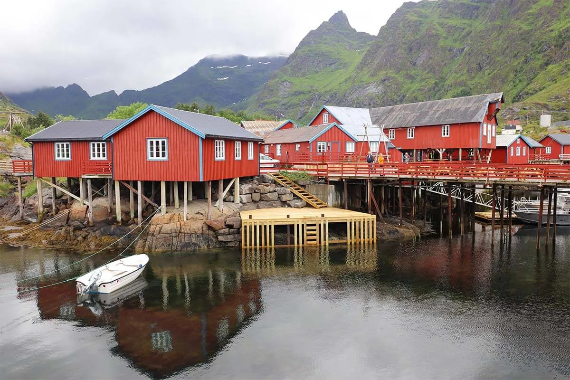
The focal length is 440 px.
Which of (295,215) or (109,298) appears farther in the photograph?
(295,215)

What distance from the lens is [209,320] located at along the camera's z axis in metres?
16.4

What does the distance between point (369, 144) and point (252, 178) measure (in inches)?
588

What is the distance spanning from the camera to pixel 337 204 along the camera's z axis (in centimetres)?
3481

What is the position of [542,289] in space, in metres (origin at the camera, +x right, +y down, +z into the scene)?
(11.45, 4.42, 19.53)

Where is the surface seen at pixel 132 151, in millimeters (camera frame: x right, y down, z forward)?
(-9601, -2404, 27641)

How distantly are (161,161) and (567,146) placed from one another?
59229mm

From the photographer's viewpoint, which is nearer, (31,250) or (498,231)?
(31,250)

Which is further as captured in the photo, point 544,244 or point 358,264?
point 544,244

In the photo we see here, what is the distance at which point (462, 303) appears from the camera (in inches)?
706

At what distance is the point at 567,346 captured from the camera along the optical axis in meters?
14.2

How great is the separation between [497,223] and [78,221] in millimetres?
32119

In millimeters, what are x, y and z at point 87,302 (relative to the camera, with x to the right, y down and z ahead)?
(-8297, 4731, 18438)

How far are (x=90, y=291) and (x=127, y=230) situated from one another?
31.4 feet

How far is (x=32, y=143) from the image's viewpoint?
31.0 metres

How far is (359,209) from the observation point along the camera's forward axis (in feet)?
116

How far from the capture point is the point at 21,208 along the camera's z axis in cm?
3322

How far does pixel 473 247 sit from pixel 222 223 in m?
15.9

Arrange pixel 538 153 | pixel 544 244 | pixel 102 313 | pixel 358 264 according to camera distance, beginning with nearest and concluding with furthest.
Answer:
pixel 102 313 → pixel 358 264 → pixel 544 244 → pixel 538 153

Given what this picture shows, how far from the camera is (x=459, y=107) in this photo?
45531 millimetres

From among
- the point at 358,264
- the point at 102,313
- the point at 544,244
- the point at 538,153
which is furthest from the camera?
the point at 538,153

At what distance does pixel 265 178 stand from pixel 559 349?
918 inches

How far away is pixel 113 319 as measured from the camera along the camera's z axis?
16.7m
